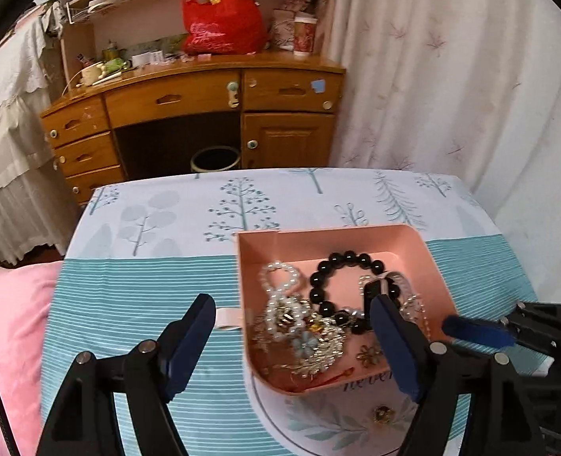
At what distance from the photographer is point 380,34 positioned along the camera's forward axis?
47.7 cm

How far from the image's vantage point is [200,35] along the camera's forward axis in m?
0.644

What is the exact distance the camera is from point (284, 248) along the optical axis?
0.220 metres

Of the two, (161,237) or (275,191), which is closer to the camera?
(161,237)

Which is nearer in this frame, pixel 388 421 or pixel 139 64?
pixel 388 421

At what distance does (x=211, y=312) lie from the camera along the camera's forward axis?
0.098m

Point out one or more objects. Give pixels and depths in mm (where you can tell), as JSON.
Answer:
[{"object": "red bag", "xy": [220, 18]}, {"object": "cloth", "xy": [153, 282], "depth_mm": 213}, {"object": "wooden desk", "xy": [196, 105], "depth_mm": 701}, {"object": "black bead bracelet", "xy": [342, 261]}, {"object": "curtain", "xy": [469, 84], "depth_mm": 318}, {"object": "bin", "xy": [214, 160], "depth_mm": 1124}]

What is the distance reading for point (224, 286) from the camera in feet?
0.717

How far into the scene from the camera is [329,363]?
15.9cm

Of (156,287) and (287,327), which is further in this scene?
(156,287)

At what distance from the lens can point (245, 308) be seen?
0.548 ft

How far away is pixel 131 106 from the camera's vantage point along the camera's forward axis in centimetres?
64.2

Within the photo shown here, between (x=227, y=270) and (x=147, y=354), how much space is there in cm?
16.8

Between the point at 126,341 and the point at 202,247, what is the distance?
12.5 centimetres

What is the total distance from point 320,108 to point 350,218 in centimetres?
64.6

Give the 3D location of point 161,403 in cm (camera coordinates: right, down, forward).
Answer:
(-3.2, 4.6, 4.6)

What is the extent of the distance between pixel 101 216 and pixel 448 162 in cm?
66.0

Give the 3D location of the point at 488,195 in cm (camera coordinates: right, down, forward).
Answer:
(40.9, -6.9, 34.6)
